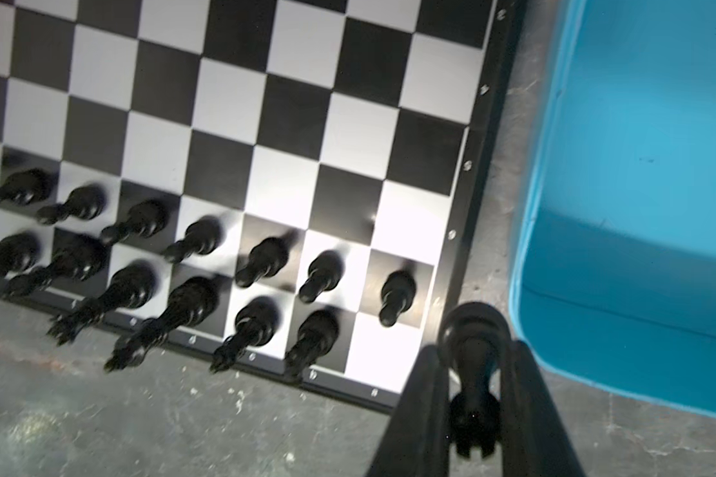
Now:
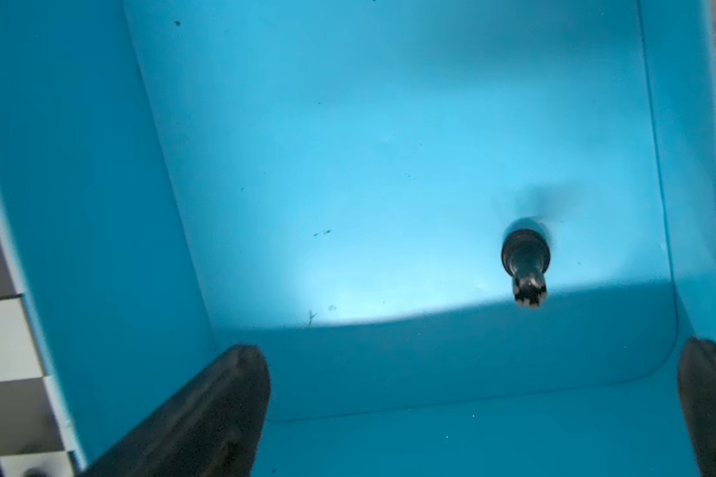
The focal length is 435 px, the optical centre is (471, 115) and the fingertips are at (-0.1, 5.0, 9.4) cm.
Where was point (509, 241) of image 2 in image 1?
out of view
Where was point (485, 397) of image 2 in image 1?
[707, 335]
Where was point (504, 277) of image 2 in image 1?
out of view
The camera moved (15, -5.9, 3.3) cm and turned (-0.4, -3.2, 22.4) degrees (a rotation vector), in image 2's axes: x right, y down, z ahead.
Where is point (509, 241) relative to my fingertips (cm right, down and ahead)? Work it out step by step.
In image 1: out of view, so can't triangulate
Depth by eye ≈ 15.7 cm
Right of the camera ≈ 1.4 cm
Down from the camera ≈ 4.3 cm
From the fingertips = (right, down, depth) − fingertips = (1.4, 4.3, 15.7) − (-0.1, 5.0, 9.4) = (1.5, -0.7, 6.3) cm
Is that point where the fingertips would close? no
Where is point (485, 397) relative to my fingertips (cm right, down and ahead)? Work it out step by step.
In image 1: (707, 335)
Lens distortion: small
Corrected for the turn = (707, 335) rotated by (0.4, 3.2, -22.4) degrees = (807, 225)
Disparity in x = 807 − 485 = 322 px
Pixels from centre = 807 − 471 = 336 px
Depth = (focal length × move right − pixels from centre × move ahead) / disparity = (435 × 15 − 336 × 3.3) / 322 = (6525 − 1108.8) / 322 = 5416.2 / 322 = 16.8 cm
Right of the camera ≈ 0.6 cm
Down from the camera ≈ 10.2 cm
From the fingertips = (right, down, depth) − fingertips = (0.6, 10.2, 16.8) − (-0.1, 5.0, 9.4) = (0.7, 5.2, 7.4) cm
Is that point where the fingertips would close? no
